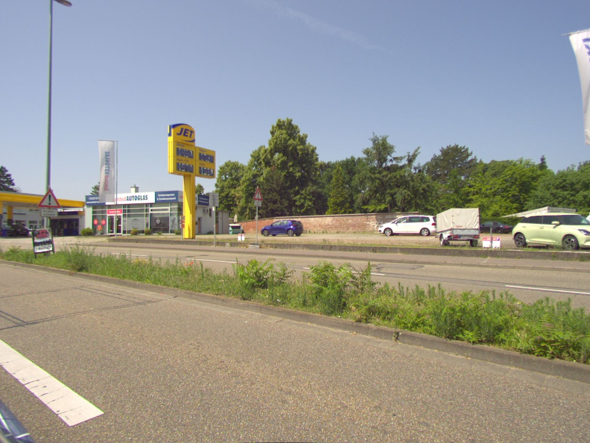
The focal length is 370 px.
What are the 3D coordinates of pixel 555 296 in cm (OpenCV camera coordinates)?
(501, 141, 723)

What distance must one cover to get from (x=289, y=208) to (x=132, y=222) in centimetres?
2762

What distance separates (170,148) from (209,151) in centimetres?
338

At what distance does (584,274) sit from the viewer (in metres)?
10.5

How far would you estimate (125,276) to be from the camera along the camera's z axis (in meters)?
9.57

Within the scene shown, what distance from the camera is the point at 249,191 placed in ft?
238

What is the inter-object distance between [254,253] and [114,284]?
30.5 feet

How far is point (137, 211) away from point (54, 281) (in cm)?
3284

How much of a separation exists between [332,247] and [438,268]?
22.9 feet

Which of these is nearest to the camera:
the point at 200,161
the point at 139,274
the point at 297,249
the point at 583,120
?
the point at 139,274

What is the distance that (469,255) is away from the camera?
586 inches

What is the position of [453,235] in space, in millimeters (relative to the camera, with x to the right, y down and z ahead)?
(6810, 570, 16020)

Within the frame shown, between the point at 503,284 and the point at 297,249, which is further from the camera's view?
the point at 297,249

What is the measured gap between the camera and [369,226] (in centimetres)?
4214

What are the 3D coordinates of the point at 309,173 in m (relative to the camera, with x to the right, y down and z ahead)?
(2.78, -8.90, 69.87)

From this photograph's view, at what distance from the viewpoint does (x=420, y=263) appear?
13351mm

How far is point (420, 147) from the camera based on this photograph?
130 ft

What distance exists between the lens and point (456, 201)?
68.6 metres

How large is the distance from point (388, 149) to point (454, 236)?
26.2 m

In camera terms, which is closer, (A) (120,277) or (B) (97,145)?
(A) (120,277)

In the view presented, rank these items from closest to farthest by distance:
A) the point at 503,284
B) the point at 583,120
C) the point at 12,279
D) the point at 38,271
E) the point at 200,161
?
1. the point at 503,284
2. the point at 12,279
3. the point at 38,271
4. the point at 583,120
5. the point at 200,161

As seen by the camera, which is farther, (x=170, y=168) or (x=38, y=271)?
(x=170, y=168)

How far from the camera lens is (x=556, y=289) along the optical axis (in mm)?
8052
